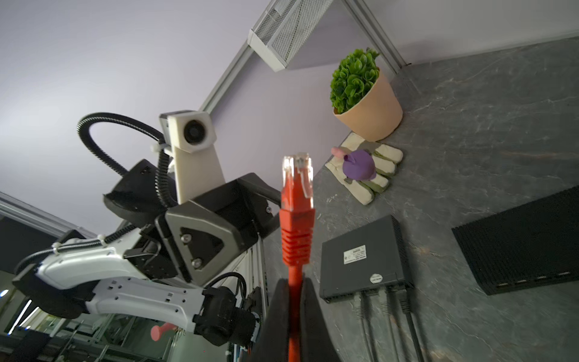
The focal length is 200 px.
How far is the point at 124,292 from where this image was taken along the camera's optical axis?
0.385m

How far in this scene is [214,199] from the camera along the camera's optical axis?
19.5 cm

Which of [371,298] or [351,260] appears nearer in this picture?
[371,298]

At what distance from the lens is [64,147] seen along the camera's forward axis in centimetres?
55.8

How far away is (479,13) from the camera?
1.287 feet

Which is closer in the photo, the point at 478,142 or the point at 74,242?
the point at 478,142

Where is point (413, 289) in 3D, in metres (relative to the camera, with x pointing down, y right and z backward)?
(0.150, 0.167, -0.282)

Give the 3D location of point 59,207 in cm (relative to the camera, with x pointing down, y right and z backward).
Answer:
(9.4, -69.1, -60.3)

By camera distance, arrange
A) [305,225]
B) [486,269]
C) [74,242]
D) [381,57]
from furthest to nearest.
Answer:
[381,57] > [74,242] > [486,269] > [305,225]

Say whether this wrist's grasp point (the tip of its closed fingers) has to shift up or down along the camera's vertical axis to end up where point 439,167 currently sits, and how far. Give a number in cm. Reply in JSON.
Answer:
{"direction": "up", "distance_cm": 6.0}

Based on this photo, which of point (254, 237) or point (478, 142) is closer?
point (254, 237)

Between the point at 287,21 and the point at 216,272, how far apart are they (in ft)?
1.683

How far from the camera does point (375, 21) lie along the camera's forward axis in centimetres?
60.2

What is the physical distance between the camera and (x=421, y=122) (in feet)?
1.442

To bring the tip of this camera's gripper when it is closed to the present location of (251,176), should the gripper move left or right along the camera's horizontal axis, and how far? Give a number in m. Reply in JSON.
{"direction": "left", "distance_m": 0.043}

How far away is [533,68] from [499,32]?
12.2cm

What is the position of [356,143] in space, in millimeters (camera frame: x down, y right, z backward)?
(-82, 185, -589)

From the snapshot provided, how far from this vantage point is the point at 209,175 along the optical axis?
0.206 m

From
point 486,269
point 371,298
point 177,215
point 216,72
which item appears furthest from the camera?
point 216,72

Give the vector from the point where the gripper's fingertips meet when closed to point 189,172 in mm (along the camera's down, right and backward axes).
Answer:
(-51, -96, -97)

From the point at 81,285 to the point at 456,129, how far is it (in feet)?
2.334

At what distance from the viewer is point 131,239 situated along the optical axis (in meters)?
0.309

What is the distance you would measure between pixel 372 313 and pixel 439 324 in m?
0.089

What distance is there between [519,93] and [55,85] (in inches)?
38.41

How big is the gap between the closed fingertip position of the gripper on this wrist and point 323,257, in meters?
0.342

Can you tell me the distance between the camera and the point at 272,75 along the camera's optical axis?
60.4 centimetres

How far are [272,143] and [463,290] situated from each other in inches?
21.65
